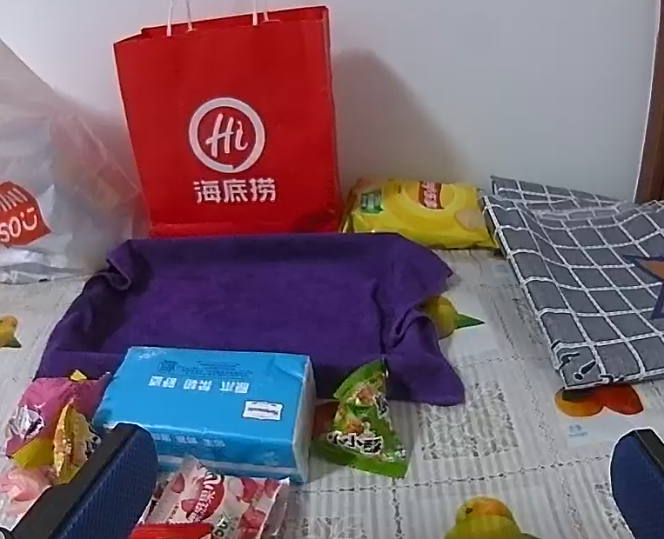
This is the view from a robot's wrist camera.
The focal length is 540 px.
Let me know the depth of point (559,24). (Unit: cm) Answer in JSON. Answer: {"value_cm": 59.0}
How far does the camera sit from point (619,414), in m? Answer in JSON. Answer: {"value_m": 0.381}
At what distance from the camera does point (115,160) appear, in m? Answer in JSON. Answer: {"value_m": 0.629}
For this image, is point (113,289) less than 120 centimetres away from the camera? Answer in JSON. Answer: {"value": true}
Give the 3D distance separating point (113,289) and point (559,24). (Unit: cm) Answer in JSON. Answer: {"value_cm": 62.2}
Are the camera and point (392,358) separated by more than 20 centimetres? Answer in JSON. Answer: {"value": true}
